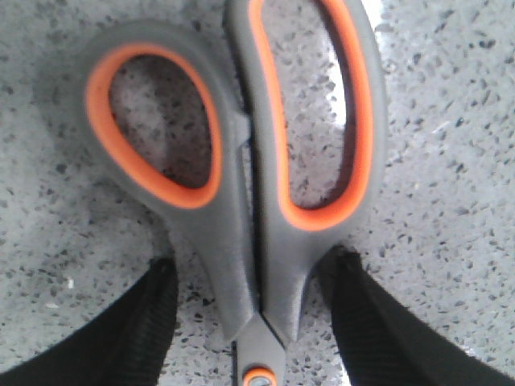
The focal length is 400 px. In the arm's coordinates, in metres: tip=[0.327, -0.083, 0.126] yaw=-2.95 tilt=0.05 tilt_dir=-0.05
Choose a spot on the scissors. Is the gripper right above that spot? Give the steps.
Scissors: pixel (241, 161)
Where the gripper would land: (256, 289)
Offset right in the image: about -0.006 m
Offset up in the image: about 0.039 m
Image right, in the arm's axes = (cos(yaw), sin(yaw)) = (cos(-2.95), sin(-2.95)) = (-0.982, -0.190)
Image up, in the arm's axes = (-sin(yaw), cos(yaw)) = (0.190, -0.982)
Move = offset right * image right + offset up * image up = -0.006 * (-0.982, -0.190) + 0.039 * (0.190, -0.982) = (0.013, -0.037) m
Goal = tip + move = (0.327, -0.083) + (0.013, -0.037) = (0.340, -0.120) m
Length of the move = sqrt(0.013^2 + (-0.037)^2) = 0.039 m
Lined up (within 0.02 m)? 0.039 >= 0.02, so no
